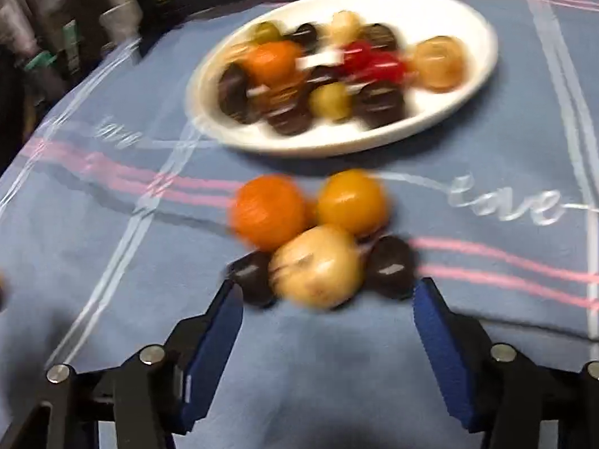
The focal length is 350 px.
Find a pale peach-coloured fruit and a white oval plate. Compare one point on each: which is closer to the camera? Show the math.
Pale peach-coloured fruit: pixel (317, 266), depth ≈ 15.7 cm
White oval plate: pixel (470, 25), depth ≈ 25.2 cm
Compare the depths: 15.7 < 25.2
Answer: pale peach-coloured fruit
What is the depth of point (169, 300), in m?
0.195
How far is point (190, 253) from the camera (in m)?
0.213
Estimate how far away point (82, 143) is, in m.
0.338
